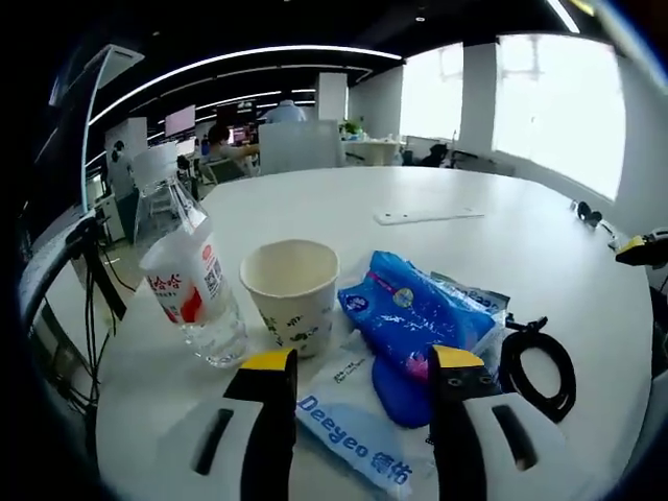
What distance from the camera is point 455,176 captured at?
0.87m

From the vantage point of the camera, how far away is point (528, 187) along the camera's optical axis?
979 millimetres

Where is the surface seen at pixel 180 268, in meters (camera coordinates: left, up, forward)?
(0.102, -0.007, 0.100)

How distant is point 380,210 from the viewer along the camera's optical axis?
0.46m

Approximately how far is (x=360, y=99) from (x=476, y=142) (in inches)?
167.04

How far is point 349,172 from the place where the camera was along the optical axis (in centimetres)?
79.6

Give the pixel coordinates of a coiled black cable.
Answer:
(537,360)

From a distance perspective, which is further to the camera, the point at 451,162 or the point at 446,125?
the point at 446,125

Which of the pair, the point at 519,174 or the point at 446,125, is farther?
the point at 446,125

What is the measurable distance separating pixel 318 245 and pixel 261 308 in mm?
65

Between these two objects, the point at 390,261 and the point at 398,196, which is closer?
the point at 390,261

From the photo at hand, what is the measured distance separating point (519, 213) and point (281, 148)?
107.7 cm

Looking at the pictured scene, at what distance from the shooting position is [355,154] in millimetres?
5131

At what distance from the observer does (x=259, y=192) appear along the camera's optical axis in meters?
0.60

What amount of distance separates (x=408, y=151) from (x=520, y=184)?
1722 mm

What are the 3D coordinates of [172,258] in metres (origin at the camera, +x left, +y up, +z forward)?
(0.105, -0.001, 0.097)

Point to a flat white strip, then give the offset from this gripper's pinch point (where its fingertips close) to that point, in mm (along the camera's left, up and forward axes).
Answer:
(428, 216), offset (-159, 134, 316)

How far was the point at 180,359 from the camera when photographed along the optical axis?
14.8 centimetres

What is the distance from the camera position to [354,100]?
213.81 inches
